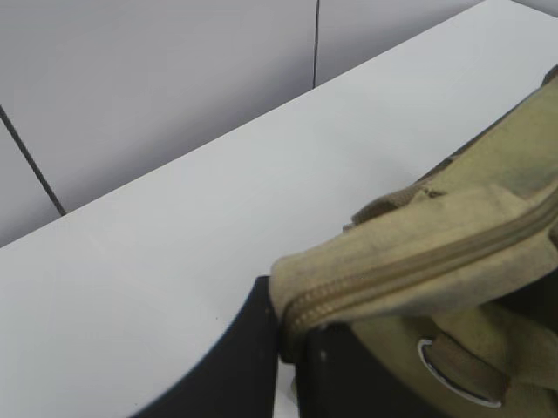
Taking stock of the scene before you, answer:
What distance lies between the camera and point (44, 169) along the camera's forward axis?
399mm

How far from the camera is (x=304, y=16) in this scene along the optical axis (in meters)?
0.51

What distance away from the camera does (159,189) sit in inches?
15.52

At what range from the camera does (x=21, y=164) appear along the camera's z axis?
15.14 inches

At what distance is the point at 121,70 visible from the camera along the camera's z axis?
0.40 meters

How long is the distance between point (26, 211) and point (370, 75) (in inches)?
15.46

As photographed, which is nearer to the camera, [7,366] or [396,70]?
[7,366]

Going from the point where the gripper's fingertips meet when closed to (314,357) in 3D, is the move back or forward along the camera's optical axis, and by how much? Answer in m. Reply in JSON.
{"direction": "back", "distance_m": 0.042}

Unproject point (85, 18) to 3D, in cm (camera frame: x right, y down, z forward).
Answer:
(-15.7, -14.3, 34.6)

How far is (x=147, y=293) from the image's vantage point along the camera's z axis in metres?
0.32

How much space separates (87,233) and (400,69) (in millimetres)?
393

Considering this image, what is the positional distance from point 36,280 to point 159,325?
0.345ft

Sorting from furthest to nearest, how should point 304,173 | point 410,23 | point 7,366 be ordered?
point 410,23 > point 304,173 > point 7,366

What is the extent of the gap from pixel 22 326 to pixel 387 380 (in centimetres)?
31.4

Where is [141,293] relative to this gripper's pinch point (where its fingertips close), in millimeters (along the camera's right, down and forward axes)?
(-106, 40, 201)

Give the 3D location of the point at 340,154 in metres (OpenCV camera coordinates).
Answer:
(0.059, -0.042, 0.426)

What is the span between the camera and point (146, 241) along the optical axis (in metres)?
0.35

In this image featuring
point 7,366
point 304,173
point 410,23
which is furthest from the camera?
point 410,23

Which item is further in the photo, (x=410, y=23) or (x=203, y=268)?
(x=410, y=23)

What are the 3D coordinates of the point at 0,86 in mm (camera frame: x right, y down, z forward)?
(-221, -87, 339)

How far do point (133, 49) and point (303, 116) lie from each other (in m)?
0.18

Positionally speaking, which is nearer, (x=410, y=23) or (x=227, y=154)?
(x=227, y=154)

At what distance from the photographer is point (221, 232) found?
0.36 m

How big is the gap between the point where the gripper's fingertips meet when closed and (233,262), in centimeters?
22.9

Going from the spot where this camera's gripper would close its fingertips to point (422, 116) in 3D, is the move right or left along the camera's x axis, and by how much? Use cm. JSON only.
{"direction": "right", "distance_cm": 15.0}

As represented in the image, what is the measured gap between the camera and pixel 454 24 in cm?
58.9

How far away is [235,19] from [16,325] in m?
0.34
